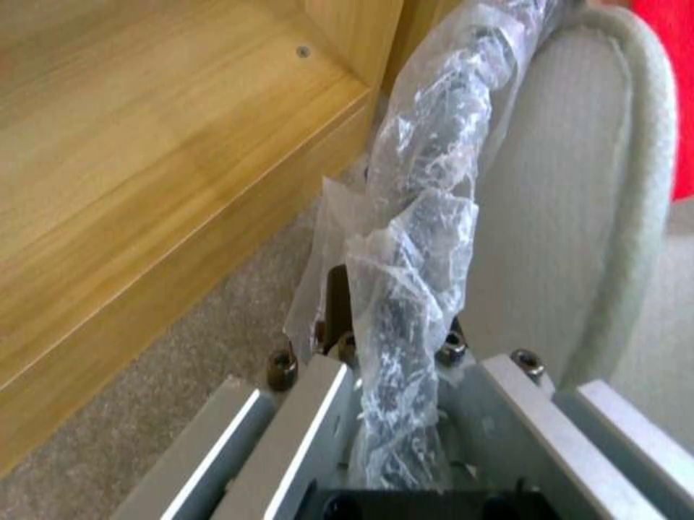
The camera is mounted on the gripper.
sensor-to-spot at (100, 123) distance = 11.3 in
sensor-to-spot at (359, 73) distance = 14.2 in
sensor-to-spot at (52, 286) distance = 9.3 in
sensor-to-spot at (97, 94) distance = 11.6 in
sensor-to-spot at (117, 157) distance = 11.0 in
